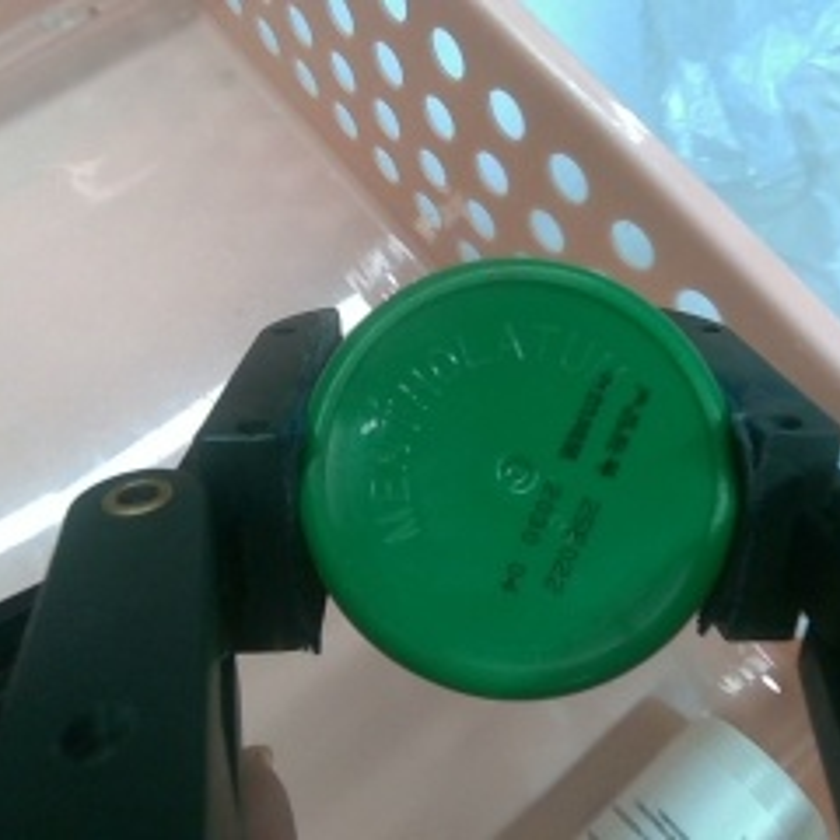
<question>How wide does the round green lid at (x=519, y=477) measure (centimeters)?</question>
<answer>approximately 4.4 cm</answer>
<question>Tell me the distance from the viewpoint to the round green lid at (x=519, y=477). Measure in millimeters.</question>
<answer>approximately 78 mm</answer>
